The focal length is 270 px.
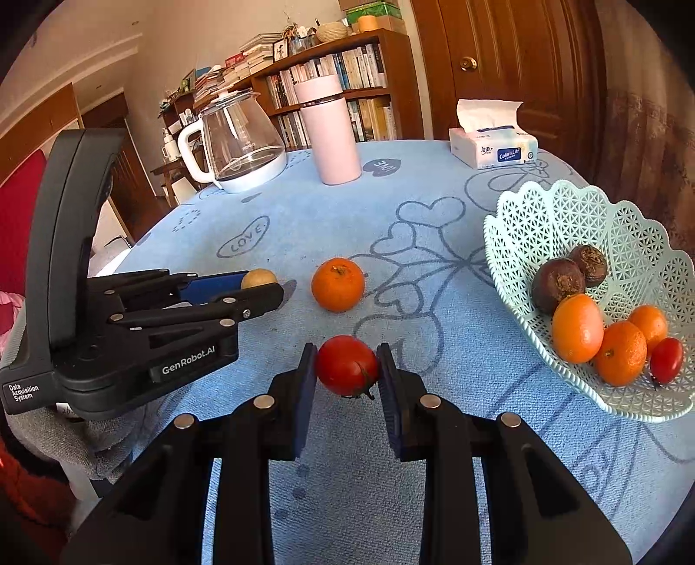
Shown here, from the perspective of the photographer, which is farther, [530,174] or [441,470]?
[530,174]

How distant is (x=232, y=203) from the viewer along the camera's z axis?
0.405 metres

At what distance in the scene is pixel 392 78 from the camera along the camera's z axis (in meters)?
0.800

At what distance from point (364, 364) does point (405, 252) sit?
0.479 feet

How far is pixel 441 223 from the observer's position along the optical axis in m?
0.250

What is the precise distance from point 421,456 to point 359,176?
38.0 centimetres

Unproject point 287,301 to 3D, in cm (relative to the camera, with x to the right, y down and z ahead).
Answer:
(-4.8, 1.4, 21.9)

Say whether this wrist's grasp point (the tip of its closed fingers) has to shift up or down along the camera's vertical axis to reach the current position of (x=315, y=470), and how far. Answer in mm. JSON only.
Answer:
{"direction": "down", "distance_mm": 64}

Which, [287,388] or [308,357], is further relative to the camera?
[308,357]

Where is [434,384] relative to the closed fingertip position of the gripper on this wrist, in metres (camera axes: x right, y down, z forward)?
(0.051, 0.021, 0.012)

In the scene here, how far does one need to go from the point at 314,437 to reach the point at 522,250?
19.9 cm

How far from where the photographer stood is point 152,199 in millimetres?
3564

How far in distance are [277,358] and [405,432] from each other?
130mm

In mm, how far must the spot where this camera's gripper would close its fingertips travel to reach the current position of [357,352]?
21

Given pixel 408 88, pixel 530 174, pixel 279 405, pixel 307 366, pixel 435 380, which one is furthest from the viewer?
pixel 408 88

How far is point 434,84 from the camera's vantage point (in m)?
0.884

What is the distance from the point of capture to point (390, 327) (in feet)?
0.590

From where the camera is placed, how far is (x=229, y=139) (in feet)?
1.337

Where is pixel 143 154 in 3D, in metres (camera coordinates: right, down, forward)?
(-3.519, -2.274, 3.255)

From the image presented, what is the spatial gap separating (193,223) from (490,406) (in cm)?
45.8

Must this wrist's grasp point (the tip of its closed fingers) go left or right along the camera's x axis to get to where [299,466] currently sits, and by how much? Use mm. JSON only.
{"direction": "left", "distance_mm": 26}

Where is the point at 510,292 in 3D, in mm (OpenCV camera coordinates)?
(105, 5, 147)

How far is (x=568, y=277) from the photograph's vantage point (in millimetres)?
134

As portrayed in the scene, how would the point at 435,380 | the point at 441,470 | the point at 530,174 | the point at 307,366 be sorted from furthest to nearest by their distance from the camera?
the point at 530,174 > the point at 435,380 > the point at 307,366 > the point at 441,470

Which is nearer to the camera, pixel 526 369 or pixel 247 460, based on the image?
pixel 247 460

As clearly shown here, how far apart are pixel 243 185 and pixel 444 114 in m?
1.009

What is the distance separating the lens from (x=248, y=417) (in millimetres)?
68
